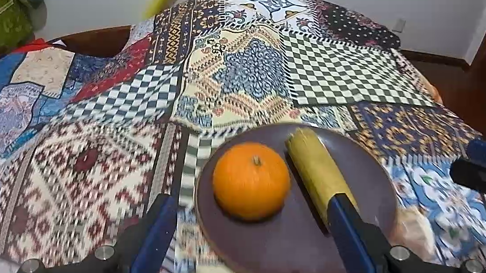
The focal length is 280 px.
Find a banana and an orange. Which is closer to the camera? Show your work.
Banana: pixel (318, 172), depth ≈ 24.2 cm
Orange: pixel (250, 181), depth ≈ 21.3 cm
Comparison: 21.3 < 24.2
Closer: orange
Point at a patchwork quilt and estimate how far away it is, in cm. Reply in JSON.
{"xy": [111, 161], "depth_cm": 24.9}
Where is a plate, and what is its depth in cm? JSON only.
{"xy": [265, 248], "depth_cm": 21.5}
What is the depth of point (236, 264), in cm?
19.0
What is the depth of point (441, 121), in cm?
37.0
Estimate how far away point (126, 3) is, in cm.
120.8
